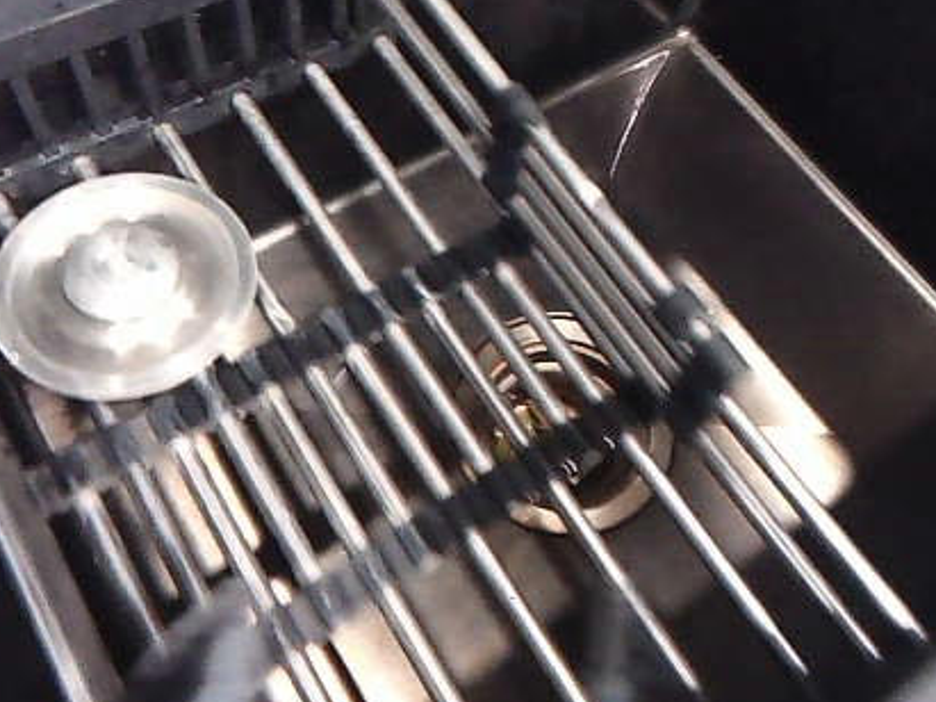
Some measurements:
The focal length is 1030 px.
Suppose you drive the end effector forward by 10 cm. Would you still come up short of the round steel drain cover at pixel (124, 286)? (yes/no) yes
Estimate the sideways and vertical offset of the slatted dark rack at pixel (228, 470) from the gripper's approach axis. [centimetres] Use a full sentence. The gripper should go 9.3 cm to the left and 16.4 cm down.
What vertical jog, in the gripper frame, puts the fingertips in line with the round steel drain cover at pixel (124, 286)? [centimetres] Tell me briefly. Move 11.0 cm down.
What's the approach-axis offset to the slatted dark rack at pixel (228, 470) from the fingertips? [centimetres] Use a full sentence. In the pointing direction, the distance still to close between the jaws and the slatted dark rack at pixel (228, 470) is 19.4 cm.
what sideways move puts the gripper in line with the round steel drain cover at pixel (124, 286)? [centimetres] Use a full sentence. For the fingers to line up with the round steel drain cover at pixel (124, 286), the hand should shift 12.8 cm to the left.
